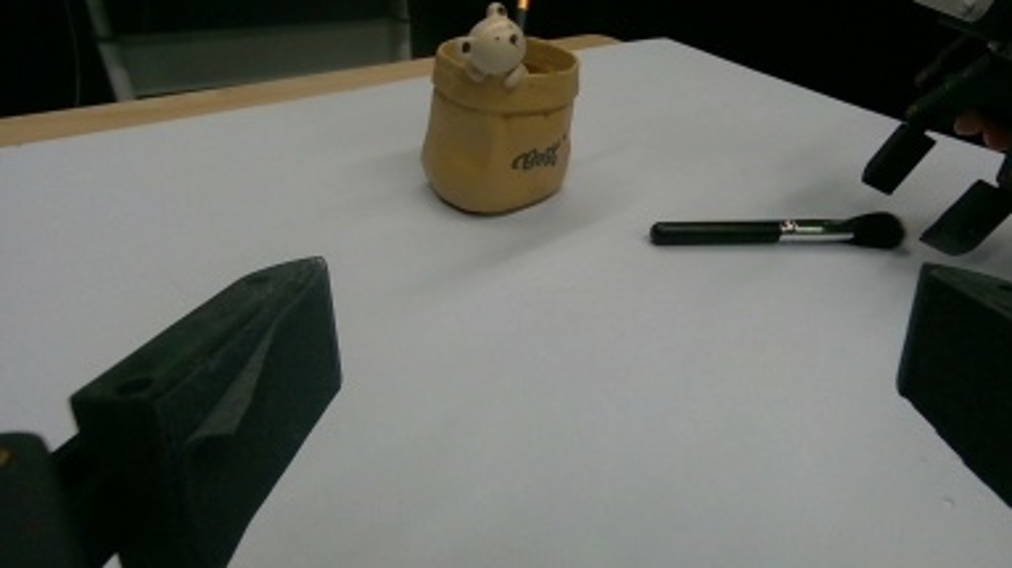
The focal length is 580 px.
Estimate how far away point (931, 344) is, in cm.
8.3
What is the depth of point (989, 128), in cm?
30.6
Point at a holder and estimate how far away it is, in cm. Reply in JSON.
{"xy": [498, 133], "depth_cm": 28.7}
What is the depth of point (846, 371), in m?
0.25
